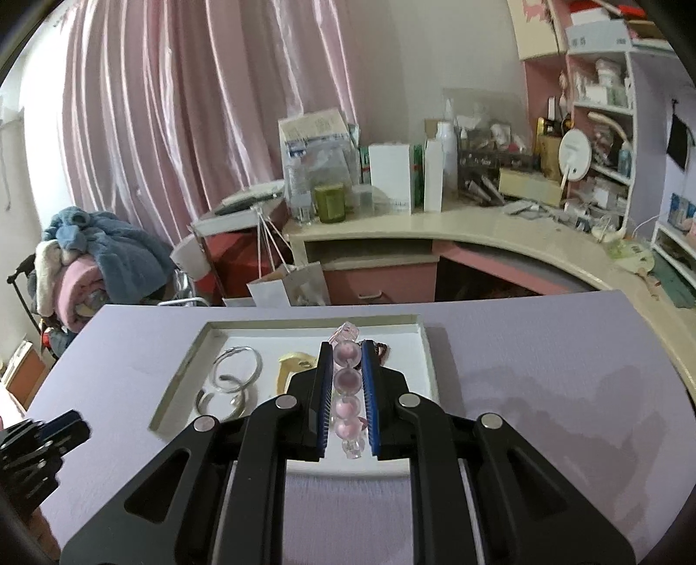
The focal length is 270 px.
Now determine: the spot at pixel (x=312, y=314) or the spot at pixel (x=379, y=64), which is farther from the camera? The spot at pixel (x=379, y=64)
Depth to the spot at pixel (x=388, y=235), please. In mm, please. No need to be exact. 627 millimetres
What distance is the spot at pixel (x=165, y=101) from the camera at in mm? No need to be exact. 661 millimetres
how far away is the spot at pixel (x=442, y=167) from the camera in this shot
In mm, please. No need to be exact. 618 millimetres
